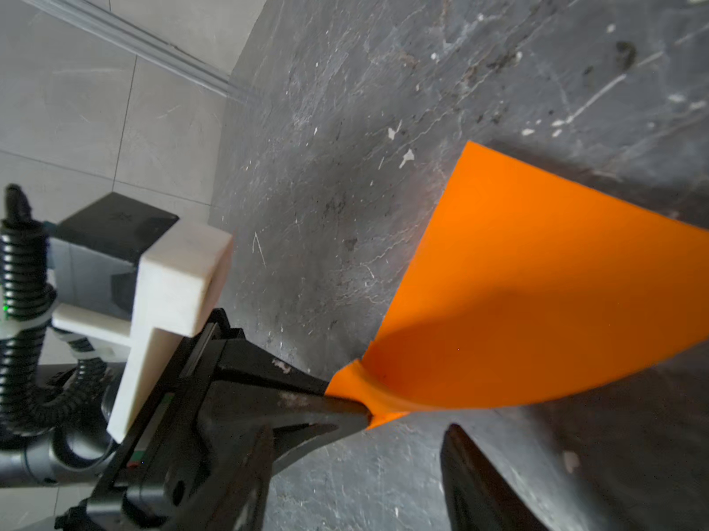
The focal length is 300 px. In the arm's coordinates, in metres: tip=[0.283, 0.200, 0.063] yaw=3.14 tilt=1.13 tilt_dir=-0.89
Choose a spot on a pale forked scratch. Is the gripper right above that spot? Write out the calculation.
Pale forked scratch: at (621, 76)
Going straight down, the gripper lands at: (442, 420)
Error right in the picture: about 0.078 m
Error up in the picture: about 0.102 m
Picture right, in the arm's axes = (cos(yaw), sin(yaw)) = (cos(3.14), sin(3.14)) = (-1.000, 0.002)
Picture up, in the arm's axes = (-sin(yaw), cos(yaw)) = (-0.002, -1.000)
Move = error right * picture right + error up * picture up = 0.078 * (-1.000, 0.002) + 0.102 * (-0.002, -1.000) = (-0.078, -0.102) m
New position = tip + move = (0.283, 0.200) + (-0.078, -0.102) = (0.205, 0.098) m
Distance to move = sqrt((-0.078)^2 + (-0.102)^2) = 0.128 m
Lined up (within 0.02 m)? 0.128 >= 0.02, so no
